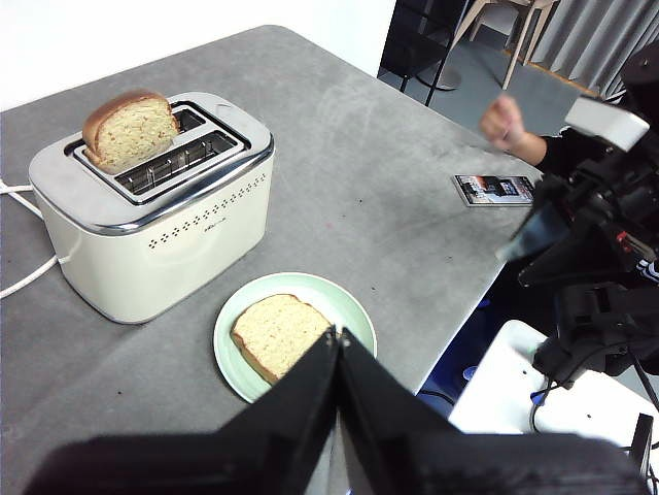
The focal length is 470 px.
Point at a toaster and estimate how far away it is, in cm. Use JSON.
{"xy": [142, 234], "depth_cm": 45.1}
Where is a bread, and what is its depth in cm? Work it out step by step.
Location: (134, 128)
Edges: (85, 151), (170, 109)
Span in pixels = √((170 - 85)² + (151 - 109)²) = 95 px
Physical span ≈ 9.9 cm
Distance = focal length × physical span / span in pixels = 470 × 9.9 / 95 = 49.0 cm
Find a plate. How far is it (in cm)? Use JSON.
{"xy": [337, 304], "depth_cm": 64.3}
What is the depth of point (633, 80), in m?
0.352
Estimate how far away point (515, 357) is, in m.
0.642
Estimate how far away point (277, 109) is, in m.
0.935
